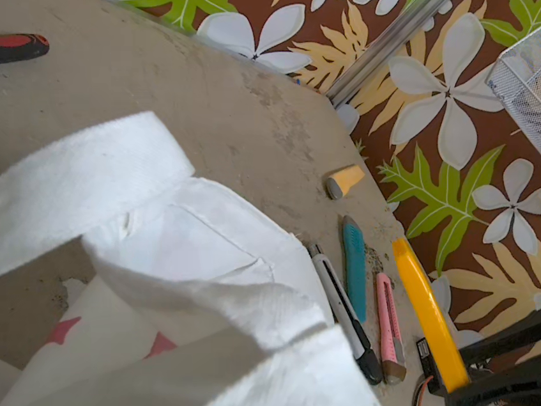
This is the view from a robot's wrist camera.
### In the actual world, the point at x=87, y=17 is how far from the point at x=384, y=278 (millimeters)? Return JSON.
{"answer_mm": 440}

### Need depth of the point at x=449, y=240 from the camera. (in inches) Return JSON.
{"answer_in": 29.3}

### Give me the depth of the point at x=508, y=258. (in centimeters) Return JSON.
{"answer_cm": 66.6}

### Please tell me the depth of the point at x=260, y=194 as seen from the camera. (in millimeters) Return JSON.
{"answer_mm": 514}

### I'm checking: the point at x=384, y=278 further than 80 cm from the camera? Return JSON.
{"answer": false}

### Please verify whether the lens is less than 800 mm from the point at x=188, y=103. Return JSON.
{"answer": true}

